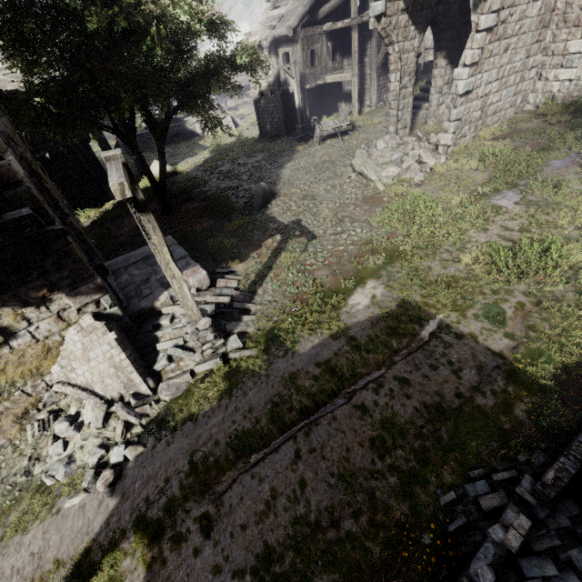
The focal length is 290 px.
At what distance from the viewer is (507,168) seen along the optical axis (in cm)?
1003

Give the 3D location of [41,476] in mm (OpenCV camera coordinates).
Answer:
(-4966, 3681, 5789)

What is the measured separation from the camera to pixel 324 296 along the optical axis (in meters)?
7.81

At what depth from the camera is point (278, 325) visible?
759 cm

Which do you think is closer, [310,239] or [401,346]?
[401,346]

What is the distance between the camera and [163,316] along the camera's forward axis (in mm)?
7785

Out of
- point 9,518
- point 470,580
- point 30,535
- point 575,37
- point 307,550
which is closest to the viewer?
point 470,580

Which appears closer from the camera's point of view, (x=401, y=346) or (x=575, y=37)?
(x=401, y=346)

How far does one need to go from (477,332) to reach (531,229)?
12.9 feet

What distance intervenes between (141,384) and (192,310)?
214 centimetres

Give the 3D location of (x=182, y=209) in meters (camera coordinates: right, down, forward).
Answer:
(-5.69, -4.27, 15.25)

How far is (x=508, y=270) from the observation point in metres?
6.61

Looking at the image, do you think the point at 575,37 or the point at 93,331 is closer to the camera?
the point at 93,331

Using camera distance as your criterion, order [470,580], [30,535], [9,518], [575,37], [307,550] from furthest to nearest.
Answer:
[575,37] > [9,518] > [30,535] > [307,550] > [470,580]

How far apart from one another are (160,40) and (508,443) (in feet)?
46.9

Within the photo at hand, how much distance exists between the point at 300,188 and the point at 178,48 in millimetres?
6793

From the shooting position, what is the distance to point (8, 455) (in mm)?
6605

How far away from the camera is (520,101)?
1273 centimetres

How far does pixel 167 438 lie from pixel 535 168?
12895mm

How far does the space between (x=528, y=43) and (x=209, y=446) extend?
1741 cm

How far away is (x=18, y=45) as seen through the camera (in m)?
9.19

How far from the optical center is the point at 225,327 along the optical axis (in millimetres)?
7527

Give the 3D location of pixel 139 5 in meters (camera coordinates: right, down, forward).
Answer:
(-4.49, -8.45, 8.62)
